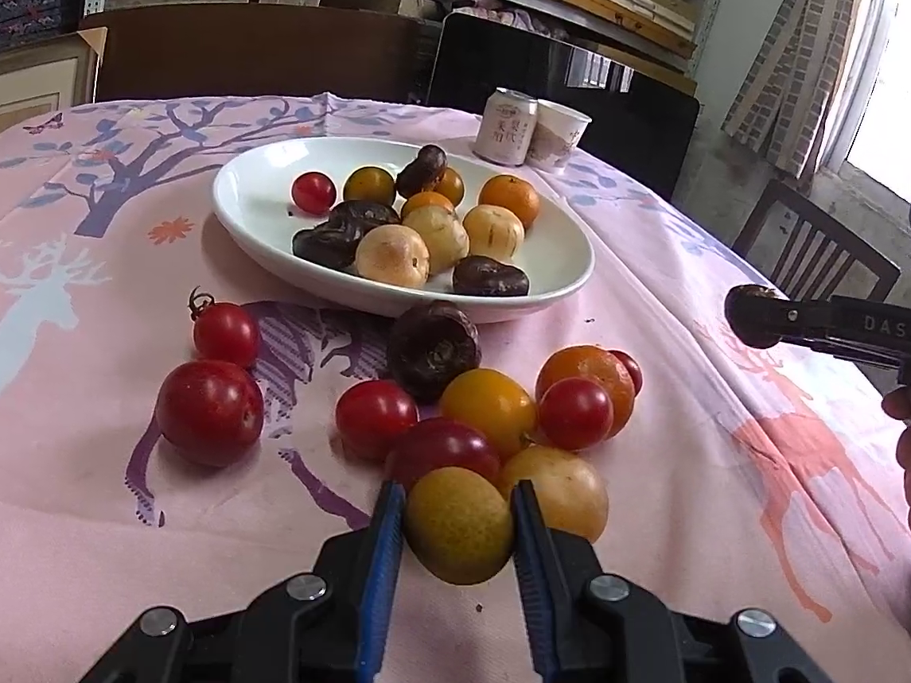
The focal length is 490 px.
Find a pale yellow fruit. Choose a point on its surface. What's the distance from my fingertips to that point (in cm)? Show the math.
Where the fingertips would meet: pixel (454, 503), depth: about 13.1 cm
Pale yellow fruit: pixel (393, 255), depth: about 23.4 cm
Forward = object depth - fingertip depth = 23.4 - 13.1 = 10.3 cm
Right of the fingertips: about -3.0 cm
Down from the fingertips: about -9.4 cm
Straight-line distance = sqrt(forward^2 + right^2 + down^2) = sqrt(10.3^2 + (-3.0)^2 + (-9.4)^2) = 14.3 cm
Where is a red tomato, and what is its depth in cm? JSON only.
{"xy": [208, 413], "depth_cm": 14.6}
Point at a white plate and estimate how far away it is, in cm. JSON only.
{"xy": [252, 188], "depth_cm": 30.0}
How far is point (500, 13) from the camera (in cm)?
113.7
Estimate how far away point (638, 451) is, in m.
0.226
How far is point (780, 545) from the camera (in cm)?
19.0
